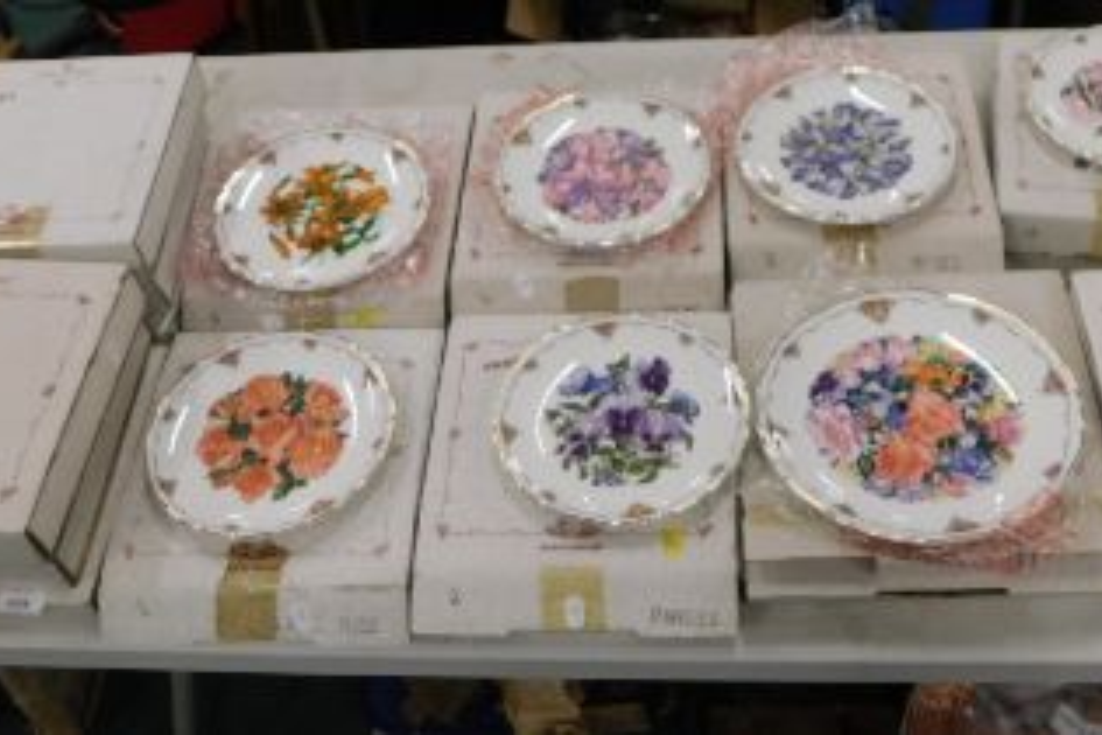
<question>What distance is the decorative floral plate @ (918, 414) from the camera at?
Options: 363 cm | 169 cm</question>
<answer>169 cm</answer>
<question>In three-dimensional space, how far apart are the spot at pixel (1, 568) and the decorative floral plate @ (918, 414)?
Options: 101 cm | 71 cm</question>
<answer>71 cm</answer>
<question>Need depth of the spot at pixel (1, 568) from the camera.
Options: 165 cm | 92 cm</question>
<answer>165 cm</answer>
